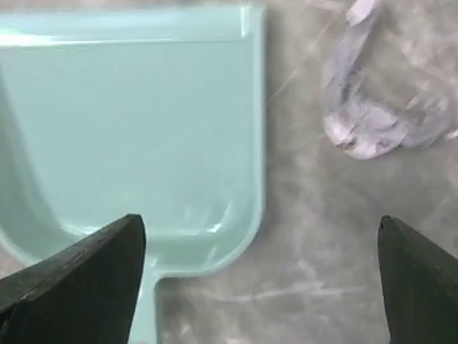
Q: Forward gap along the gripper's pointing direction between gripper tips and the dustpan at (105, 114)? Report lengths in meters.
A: ~0.106 meters
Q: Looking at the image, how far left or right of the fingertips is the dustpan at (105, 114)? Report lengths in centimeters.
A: 8.2 centimeters left
